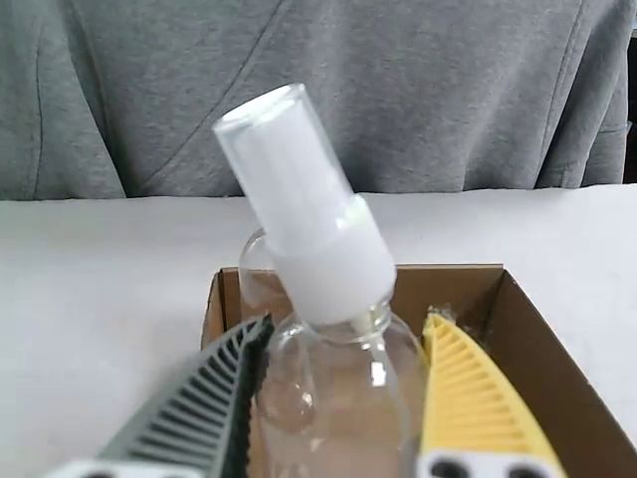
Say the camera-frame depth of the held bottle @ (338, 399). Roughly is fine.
I'd estimate 0.10 metres.

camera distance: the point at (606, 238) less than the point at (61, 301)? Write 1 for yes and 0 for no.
0

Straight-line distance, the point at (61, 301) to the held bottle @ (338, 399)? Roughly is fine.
0.29 metres or so.

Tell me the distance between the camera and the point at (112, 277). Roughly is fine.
Around 0.34 metres.

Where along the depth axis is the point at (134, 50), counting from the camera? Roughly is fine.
It's roughly 0.37 metres from the lens.

